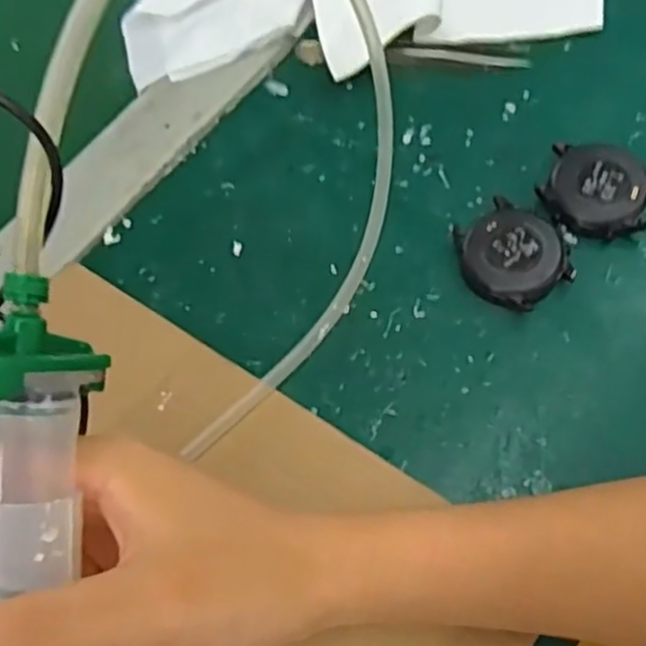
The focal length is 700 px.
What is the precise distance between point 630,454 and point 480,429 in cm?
6.1

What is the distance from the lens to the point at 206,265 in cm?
34.2

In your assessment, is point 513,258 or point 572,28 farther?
point 572,28

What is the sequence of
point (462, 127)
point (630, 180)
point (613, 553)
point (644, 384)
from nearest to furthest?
point (613, 553) < point (644, 384) < point (630, 180) < point (462, 127)

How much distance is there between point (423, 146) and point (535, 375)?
0.130 meters

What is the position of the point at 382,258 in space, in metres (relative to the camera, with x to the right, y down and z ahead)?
(0.029, -0.028, 0.333)

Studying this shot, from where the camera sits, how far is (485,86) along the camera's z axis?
14.68 inches

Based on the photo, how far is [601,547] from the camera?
0.204 meters

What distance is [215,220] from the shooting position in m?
0.353

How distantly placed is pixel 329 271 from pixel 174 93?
0.131m

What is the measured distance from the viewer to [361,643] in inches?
9.80

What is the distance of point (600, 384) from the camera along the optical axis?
0.294m

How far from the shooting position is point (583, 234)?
0.326 meters

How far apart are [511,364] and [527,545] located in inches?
4.33

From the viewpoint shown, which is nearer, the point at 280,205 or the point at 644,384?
the point at 644,384

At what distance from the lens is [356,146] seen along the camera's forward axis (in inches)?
14.35

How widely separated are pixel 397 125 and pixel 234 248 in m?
0.102

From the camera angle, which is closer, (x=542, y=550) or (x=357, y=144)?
(x=542, y=550)

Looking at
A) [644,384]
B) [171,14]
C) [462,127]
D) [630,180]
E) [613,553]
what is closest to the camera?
[613,553]

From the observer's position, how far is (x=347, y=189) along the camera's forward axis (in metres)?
0.352

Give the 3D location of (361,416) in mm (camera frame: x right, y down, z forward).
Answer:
(17, 41, 298)

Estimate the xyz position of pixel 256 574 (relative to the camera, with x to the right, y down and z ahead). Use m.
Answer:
(-0.018, 0.070, 0.187)

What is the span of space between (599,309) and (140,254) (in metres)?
0.214
